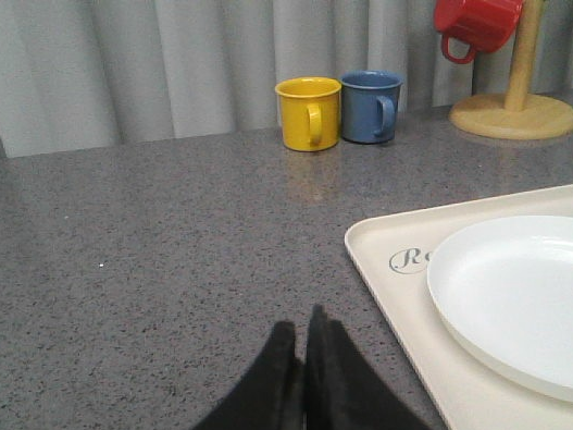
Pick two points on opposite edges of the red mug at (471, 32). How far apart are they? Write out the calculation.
True span ≈ 7.6 cm
Endpoints: (439, 32), (512, 32)
Apparent span = 512 − 439 = 73 px
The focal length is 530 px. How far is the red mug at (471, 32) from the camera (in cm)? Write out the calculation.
Depth = focal length × true span ÷ apparent span = 530 × 7.6 ÷ 73 = 55.2 cm
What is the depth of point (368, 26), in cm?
67.5
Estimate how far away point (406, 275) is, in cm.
39.5
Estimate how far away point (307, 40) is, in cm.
65.9
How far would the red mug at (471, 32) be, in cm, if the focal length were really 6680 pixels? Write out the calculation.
Depth = focal length × true span ÷ apparent span = 6680 × 7.6 ÷ 73 = 695.5 cm
